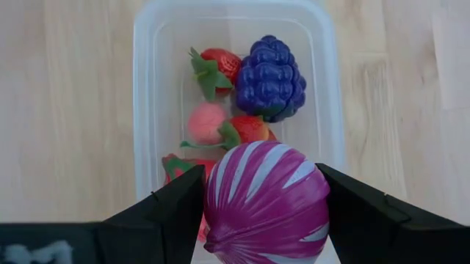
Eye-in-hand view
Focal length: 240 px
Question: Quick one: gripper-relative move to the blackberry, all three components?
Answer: 0.011 m to the right, 0.036 m up and 0.058 m forward from the fingertips.

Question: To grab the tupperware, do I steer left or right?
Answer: The tupperware? left.

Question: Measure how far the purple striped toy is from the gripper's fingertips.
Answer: Something like 0.031 m.

